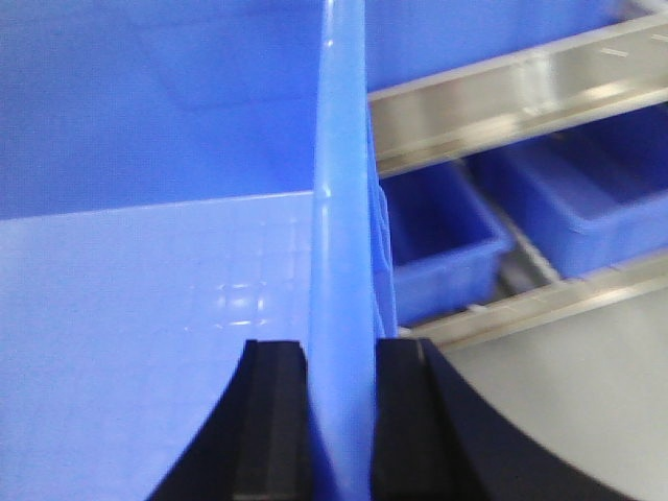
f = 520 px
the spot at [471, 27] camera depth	0.481 metres.
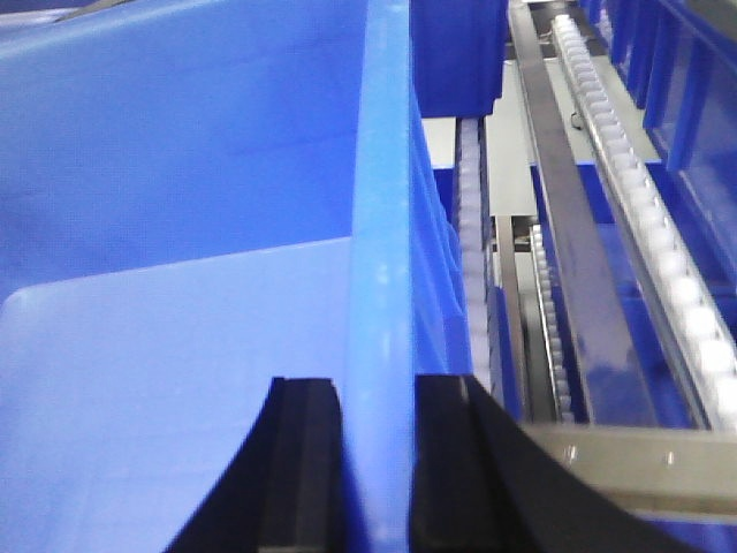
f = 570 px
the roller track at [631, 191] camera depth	0.549 metres.
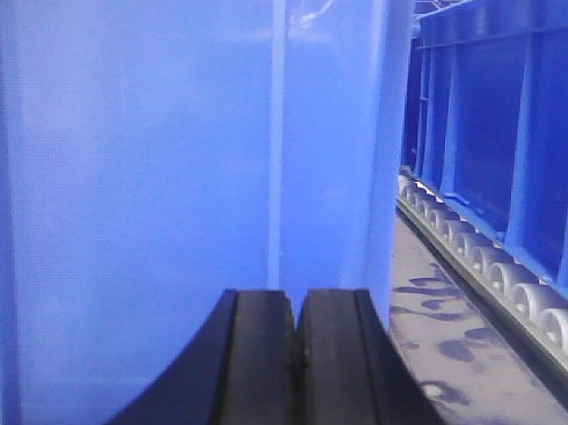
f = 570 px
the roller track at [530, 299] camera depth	0.309 metres.
